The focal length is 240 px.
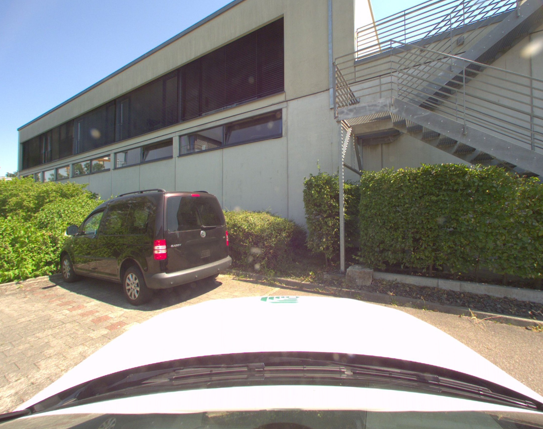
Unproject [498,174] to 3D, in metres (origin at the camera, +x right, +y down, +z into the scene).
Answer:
(3.31, -0.57, 3.41)

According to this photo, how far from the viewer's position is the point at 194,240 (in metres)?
4.13

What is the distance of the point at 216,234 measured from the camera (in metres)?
4.54

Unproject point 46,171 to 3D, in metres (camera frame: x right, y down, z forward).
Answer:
(-18.00, -3.40, 19.56)

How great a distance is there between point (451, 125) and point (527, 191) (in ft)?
4.52

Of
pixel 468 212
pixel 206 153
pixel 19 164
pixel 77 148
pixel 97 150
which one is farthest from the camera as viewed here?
pixel 19 164

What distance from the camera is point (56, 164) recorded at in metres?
18.3

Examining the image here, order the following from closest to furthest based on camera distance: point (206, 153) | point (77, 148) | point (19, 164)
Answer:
point (206, 153) → point (77, 148) → point (19, 164)

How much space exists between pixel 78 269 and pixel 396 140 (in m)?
8.09

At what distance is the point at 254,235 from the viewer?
219 inches

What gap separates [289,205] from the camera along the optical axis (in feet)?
25.9

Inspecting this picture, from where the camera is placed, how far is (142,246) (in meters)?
3.88

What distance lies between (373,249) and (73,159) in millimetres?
20230

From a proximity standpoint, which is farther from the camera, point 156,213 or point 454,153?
point 454,153

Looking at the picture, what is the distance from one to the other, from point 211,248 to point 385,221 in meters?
3.17

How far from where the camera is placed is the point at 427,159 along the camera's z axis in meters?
5.82

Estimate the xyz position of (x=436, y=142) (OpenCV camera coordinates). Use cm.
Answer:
(319, -138, 454)

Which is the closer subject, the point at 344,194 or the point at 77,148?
the point at 344,194

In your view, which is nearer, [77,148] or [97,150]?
[97,150]

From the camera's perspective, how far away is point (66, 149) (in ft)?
57.9

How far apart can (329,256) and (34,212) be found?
13.3 metres

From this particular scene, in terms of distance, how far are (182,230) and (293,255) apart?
277 centimetres

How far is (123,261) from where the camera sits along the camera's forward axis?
13.4 feet
